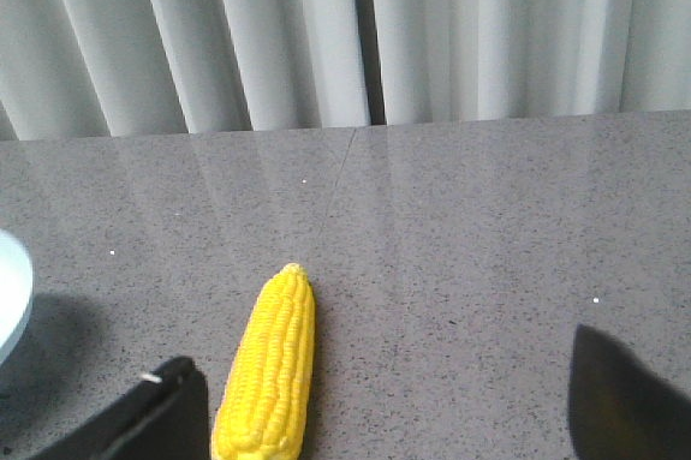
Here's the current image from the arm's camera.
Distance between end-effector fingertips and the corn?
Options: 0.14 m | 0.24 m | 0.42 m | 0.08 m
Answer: 0.24 m
